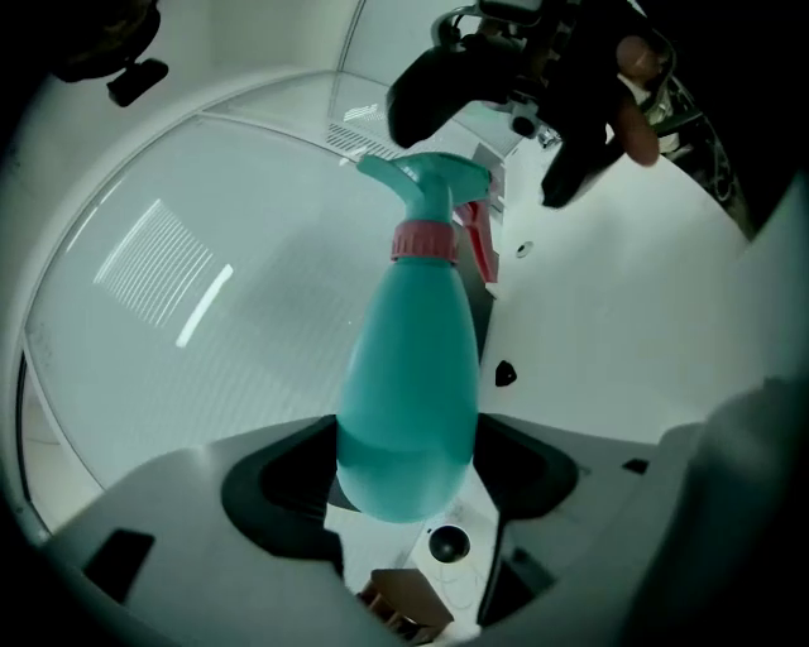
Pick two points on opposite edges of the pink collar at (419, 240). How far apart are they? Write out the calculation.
Physical span ≈ 2.6 cm
Opposite edges: (393, 239), (455, 243)
Span in pixels = √((455 - 393)² + (243 - 239)²) = 62 px
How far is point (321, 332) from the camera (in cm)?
39.8
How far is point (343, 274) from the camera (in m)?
0.449
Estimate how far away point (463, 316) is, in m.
0.074
